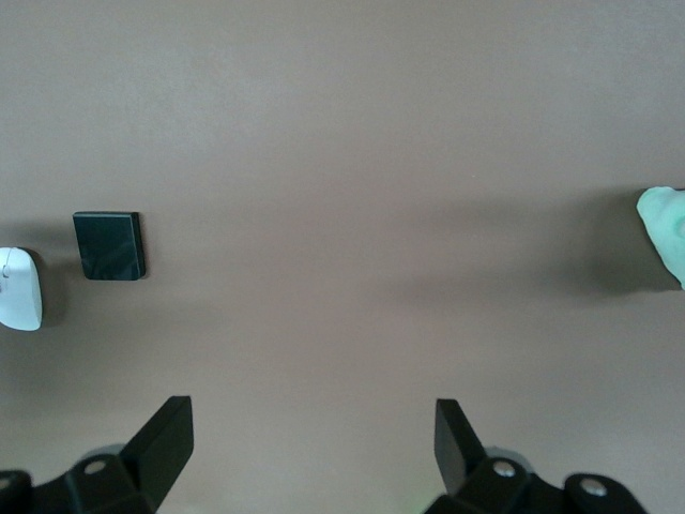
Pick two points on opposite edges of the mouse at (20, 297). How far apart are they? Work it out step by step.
Real span ≈ 10.3 cm
Opposite edges: (20, 248), (20, 329)
Span in pixels = 329 - 248 = 81 px
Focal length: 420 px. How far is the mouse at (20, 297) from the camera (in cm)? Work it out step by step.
Depth = focal length · real span / span in pixels = 420 · 10.3 / 81 = 53.4 cm
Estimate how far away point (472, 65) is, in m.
0.434
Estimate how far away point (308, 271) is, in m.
0.509
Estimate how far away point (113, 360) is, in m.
0.559
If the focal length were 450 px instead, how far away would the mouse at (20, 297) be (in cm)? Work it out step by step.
Depth = focal length · real span / span in pixels = 450 · 10.3 / 81 = 57.2 cm
